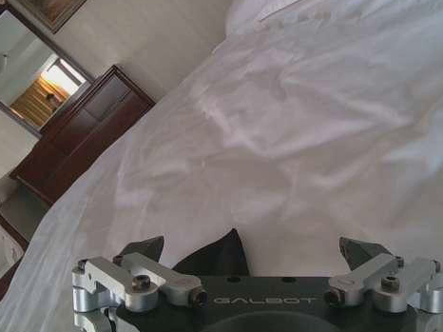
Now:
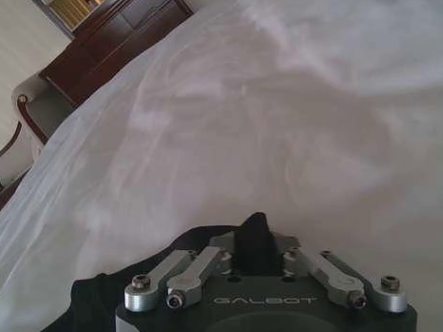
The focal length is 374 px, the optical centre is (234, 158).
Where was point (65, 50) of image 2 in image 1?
[33, 149]
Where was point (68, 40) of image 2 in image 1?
[36, 139]
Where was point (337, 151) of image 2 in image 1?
[259, 192]
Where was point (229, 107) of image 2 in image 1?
[194, 178]
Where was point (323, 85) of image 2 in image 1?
[251, 154]
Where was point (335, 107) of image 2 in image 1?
[257, 167]
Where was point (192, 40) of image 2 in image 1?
[158, 129]
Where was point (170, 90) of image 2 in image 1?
[147, 172]
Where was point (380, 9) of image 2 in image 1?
[278, 104]
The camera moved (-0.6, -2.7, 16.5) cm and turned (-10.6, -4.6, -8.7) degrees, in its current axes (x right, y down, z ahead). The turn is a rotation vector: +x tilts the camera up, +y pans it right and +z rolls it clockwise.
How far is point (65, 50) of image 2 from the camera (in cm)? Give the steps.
Same point in image 1: (33, 149)
Lens distortion: small
With the camera's turn undone = (33, 149) rotated by (10.6, 4.6, 8.7) degrees = (74, 52)
Disparity in x = 74 - 65 = 9 px, too small to triangulate
Estimated depth ~ 268.2 cm
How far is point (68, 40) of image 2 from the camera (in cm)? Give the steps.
Same point in image 1: (36, 139)
Lens distortion: small
With the camera's turn undone = (36, 139) rotated by (10.6, 4.6, 8.7) degrees = (77, 43)
Disparity in x = 77 - 68 = 9 px, too small to triangulate
Estimated depth ~ 303.6 cm
